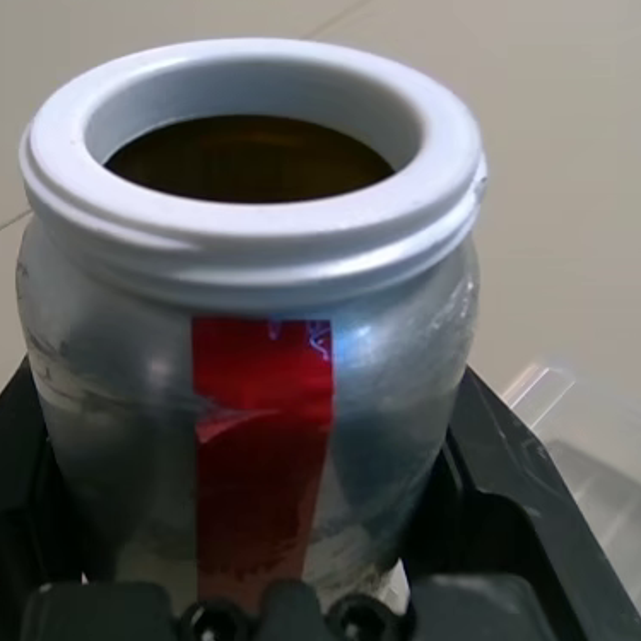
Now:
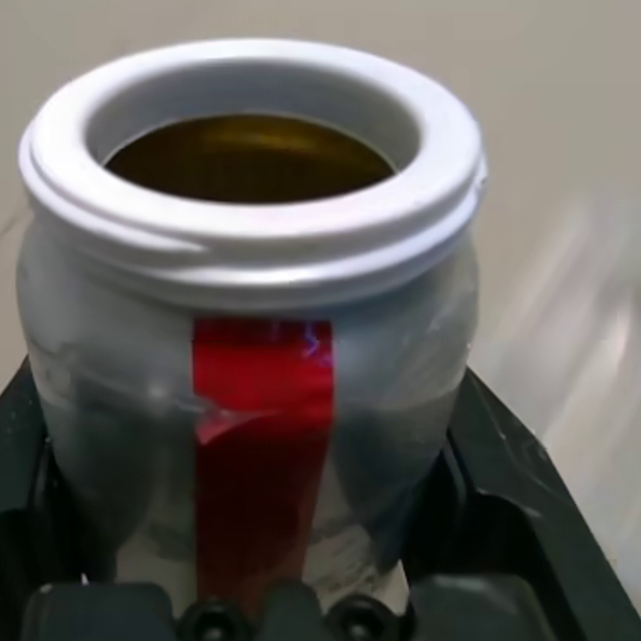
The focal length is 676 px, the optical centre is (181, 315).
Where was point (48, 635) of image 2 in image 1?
on the gripper
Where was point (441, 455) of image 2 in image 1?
on the gripper
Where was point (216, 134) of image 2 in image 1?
moved
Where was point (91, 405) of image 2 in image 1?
on the gripper
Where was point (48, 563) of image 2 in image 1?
on the gripper
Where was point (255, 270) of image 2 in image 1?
moved
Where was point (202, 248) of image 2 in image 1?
moved
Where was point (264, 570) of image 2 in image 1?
on the gripper
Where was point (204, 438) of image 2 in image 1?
on the gripper
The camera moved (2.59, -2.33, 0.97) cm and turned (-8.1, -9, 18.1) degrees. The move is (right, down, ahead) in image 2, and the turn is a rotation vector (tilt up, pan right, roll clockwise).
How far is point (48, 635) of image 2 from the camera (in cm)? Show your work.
Match in image 1: it moves with the camera, so can't triangulate
Estimated depth ≈ 6.1 cm
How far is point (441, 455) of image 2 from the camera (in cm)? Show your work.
Match in image 1: it moves with the camera, so can't triangulate
Estimated depth ≈ 8.2 cm
